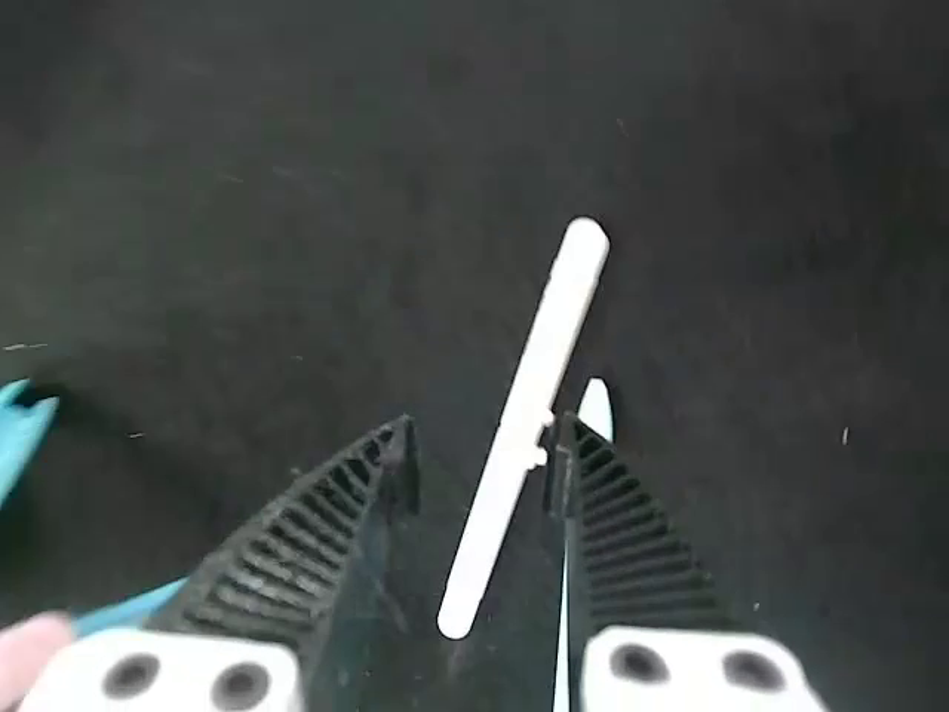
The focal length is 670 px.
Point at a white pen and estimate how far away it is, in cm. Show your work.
Position in the image: (533, 417)
Opposite edges: (456, 638), (595, 222)
Size in the image = √((595 − 456)² + (638 − 222)²) = 439 px
Actual size ≈ 15.1 cm
Depth = focal length × actual size ÷ size in the image = 670 × 15.1 ÷ 439 = 23.0 cm
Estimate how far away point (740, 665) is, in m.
0.08
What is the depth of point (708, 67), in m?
0.22
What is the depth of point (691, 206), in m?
0.22
